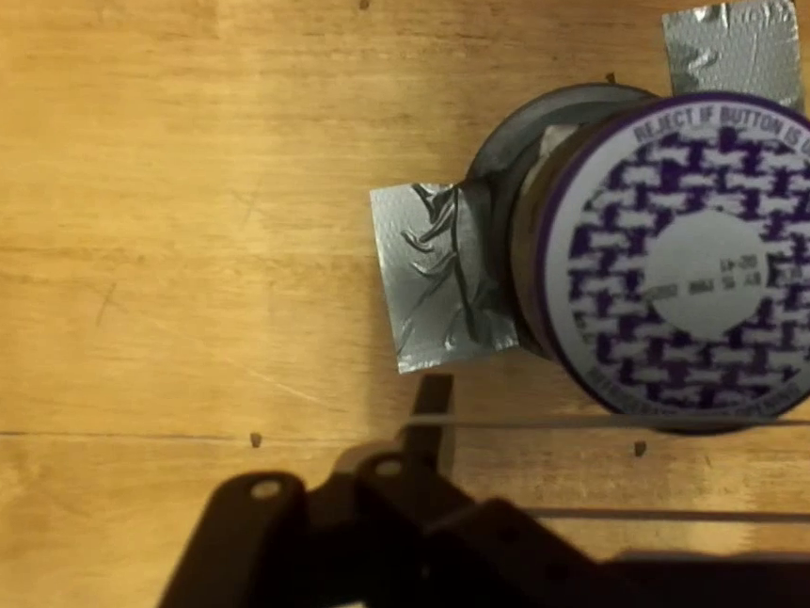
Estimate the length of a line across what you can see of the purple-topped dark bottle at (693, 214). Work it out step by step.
Real size ≈ 6.4 cm
Endpoints: (692, 415), (695, 94)
Size in pixels = √((695 - 692)² + (415 - 94)²) = 321 px
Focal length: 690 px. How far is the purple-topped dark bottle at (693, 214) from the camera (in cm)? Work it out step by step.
Distance = focal length · real size / size in pixels = 690 · 6.4 / 321 = 13.8 cm
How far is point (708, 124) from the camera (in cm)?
13.0
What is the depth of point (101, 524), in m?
0.285
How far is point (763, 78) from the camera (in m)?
0.252
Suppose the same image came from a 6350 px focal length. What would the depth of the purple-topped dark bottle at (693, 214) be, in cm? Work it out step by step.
Distance = focal length · real size / size in pixels = 6350 · 6.4 / 321 = 126.6 cm
